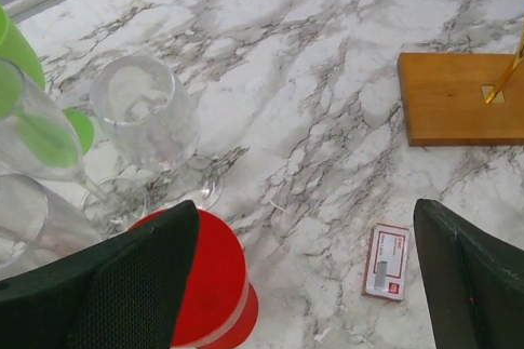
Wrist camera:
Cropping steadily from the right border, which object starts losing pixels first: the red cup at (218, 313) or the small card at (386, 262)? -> The small card.
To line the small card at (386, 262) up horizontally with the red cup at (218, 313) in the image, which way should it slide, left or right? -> Left.
